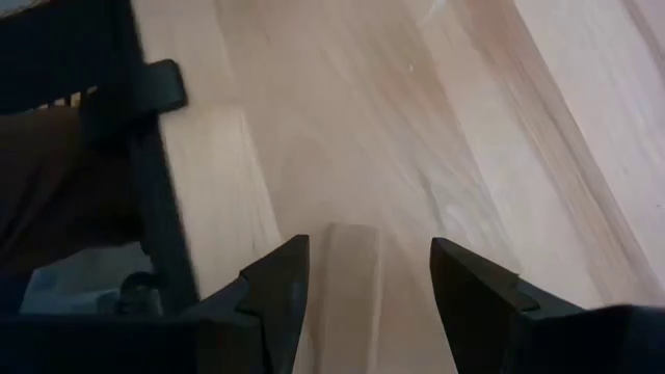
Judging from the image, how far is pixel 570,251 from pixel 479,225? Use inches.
About 1.5 in.
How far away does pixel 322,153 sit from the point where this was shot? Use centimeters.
About 15.7 cm.
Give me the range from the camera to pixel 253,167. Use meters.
About 0.161 m.
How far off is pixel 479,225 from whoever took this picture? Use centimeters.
About 14.3 cm.
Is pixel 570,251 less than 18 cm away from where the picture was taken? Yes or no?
Yes.
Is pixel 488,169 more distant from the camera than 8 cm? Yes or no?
Yes.
